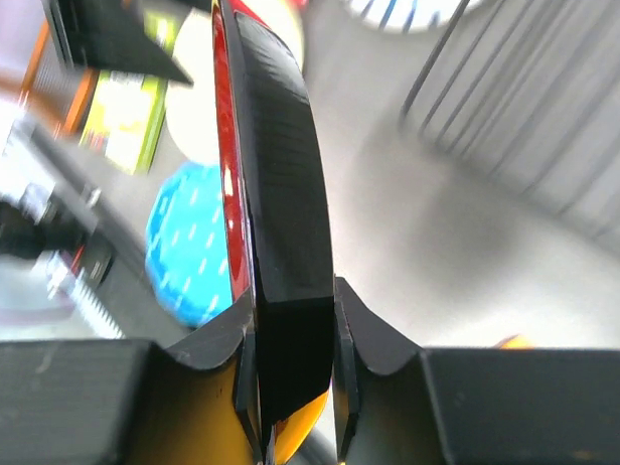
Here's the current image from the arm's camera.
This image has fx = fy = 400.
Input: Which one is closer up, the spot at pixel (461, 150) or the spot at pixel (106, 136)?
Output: the spot at pixel (461, 150)
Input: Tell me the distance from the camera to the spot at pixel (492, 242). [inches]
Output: 13.6 inches
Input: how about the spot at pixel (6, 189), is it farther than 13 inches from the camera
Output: yes
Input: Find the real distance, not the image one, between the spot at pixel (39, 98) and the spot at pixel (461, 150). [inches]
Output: 27.6 inches
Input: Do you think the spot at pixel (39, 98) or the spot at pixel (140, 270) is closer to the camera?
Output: the spot at pixel (140, 270)
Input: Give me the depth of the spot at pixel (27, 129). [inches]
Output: 29.0 inches
